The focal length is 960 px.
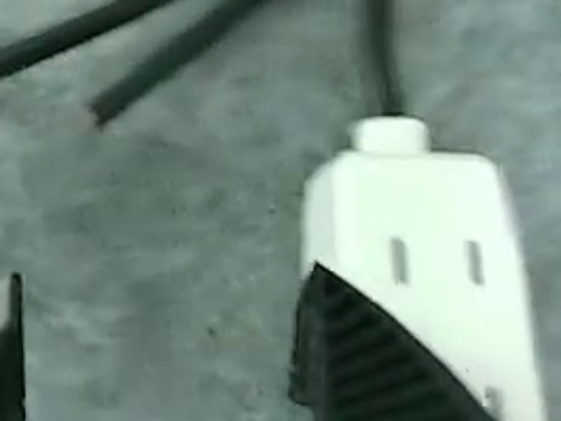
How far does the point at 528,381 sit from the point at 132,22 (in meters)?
0.08

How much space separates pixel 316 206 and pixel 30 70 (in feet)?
0.17

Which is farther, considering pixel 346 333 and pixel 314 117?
pixel 314 117

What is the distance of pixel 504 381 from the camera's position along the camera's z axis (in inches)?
5.70

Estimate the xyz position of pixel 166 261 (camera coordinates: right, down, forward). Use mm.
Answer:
(-19, 9, 160)

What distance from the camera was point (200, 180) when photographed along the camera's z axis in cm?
16.0

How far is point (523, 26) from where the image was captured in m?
0.17

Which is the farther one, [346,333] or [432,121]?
[432,121]

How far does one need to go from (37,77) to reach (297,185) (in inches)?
1.85

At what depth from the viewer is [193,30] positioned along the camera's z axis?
15.5 cm

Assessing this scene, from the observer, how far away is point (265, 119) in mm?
162

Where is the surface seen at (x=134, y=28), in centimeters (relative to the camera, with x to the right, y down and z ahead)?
(-2.3, -3.0, 15.4)

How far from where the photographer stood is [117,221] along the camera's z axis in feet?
0.52

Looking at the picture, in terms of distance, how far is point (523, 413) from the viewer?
0.477 feet

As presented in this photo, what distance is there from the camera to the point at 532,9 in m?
0.17

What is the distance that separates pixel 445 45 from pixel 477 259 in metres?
0.04

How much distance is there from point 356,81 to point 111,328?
0.191 ft

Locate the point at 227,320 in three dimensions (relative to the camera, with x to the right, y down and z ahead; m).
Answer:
(-0.009, 0.018, 0.164)

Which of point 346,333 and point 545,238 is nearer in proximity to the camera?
point 346,333

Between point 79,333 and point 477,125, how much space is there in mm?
75

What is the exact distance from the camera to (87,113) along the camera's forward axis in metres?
0.15
